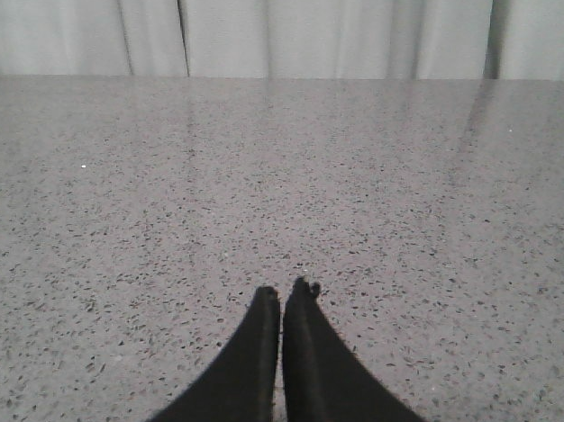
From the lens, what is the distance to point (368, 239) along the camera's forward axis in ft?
0.868

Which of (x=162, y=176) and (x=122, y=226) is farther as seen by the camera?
(x=162, y=176)

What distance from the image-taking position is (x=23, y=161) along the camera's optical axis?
1.148 ft

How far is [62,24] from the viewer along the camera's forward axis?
524 millimetres

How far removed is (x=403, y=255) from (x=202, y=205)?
0.132 m

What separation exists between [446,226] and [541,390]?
11.9cm

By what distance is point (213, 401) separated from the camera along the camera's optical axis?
6.7 centimetres

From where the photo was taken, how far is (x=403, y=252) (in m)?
0.255

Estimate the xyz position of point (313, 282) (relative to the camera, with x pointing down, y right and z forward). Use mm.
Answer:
(37, 16, 229)

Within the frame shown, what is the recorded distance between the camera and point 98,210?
28.8 cm

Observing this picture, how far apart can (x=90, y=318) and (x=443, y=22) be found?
0.535m

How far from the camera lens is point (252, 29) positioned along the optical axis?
0.544 metres

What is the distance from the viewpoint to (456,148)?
15.31 inches

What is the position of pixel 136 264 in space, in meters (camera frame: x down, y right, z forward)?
(0.029, -0.078, 0.241)

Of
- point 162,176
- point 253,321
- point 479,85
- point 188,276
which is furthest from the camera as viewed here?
point 479,85

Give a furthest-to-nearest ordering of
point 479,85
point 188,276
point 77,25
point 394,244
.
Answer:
point 479,85, point 77,25, point 394,244, point 188,276

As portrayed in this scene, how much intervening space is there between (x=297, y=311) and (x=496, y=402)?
0.392 ft

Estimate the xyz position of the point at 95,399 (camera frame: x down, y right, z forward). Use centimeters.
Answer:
(7.1, -7.0, 17.2)

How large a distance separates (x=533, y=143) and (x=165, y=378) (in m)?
0.376

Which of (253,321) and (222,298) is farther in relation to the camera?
(222,298)

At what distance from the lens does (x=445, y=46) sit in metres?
0.570

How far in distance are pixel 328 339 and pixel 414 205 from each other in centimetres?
23.1

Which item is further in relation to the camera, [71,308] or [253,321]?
[71,308]
